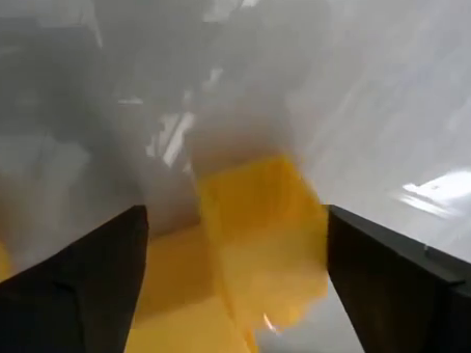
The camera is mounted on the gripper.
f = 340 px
What's the straight-line gap from fingertip to the loose yellow block seen at (x=258, y=229)?
Options: 1.4 inches | 0.6 inches
0.6 inches
